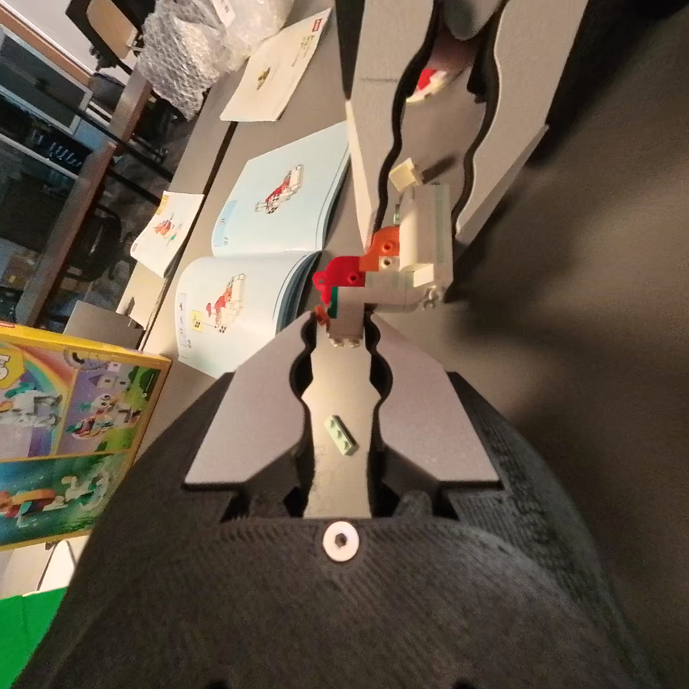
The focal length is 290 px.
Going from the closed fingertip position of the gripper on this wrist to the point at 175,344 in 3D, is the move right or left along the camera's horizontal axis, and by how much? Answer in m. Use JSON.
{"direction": "left", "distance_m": 0.198}

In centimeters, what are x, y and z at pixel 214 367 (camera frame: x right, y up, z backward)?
(-12.1, -2.1, -27.0)

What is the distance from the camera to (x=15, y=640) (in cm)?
17.1

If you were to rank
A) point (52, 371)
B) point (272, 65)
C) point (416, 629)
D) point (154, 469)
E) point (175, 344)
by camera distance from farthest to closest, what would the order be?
point (272, 65), point (175, 344), point (52, 371), point (154, 469), point (416, 629)

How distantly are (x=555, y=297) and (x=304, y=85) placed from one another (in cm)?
35.1

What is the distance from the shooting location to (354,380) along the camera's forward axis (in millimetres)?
182

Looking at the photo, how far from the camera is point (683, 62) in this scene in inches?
4.91

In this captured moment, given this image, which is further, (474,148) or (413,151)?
(413,151)

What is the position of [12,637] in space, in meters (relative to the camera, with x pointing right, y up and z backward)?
(-0.197, -0.174, -0.172)

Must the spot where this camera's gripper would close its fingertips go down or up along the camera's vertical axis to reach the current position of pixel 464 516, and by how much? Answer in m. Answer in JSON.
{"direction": "down", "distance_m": 0.050}

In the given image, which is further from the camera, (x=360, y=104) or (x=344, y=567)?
(x=360, y=104)

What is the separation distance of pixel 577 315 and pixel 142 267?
574mm

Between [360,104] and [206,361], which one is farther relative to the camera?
[206,361]

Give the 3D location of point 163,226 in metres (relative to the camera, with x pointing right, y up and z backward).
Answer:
(-0.290, 0.189, -0.463)

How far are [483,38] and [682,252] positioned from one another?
0.12 meters

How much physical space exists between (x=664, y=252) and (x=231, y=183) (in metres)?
0.40

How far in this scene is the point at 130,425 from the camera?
0.31 meters

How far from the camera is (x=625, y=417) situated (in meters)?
0.11

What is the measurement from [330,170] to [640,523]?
279mm

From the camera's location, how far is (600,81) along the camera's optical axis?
0.467 ft

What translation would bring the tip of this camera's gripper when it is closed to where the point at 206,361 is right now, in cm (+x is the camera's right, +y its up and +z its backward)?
(-13.4, -3.1, -12.8)

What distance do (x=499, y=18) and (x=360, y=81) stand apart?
0.164ft

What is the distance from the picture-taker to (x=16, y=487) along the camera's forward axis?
0.26 metres

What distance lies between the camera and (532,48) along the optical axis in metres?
0.10

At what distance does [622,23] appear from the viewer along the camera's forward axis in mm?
143

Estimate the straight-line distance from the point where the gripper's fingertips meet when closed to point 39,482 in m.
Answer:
0.34

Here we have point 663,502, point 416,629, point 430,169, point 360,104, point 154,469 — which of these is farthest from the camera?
point 430,169
